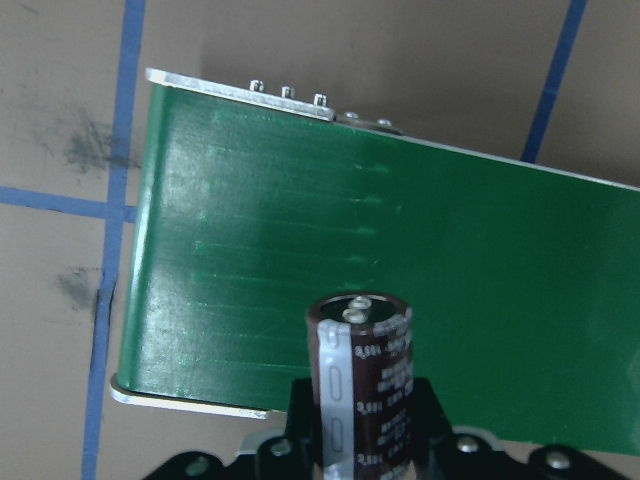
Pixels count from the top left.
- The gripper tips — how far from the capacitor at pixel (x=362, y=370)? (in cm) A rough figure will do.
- 4 centimeters
